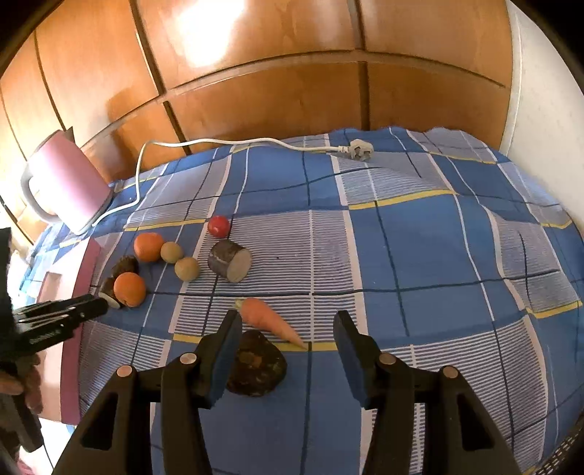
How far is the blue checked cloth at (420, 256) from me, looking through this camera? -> 187 millimetres.
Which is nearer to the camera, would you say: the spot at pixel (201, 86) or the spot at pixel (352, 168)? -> The spot at pixel (352, 168).
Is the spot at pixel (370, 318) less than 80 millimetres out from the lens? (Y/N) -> N.
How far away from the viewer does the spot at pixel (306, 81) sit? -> 308 millimetres.
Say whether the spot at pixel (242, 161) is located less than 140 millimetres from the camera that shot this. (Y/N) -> N.
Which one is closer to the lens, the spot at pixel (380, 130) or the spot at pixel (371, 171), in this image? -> The spot at pixel (371, 171).
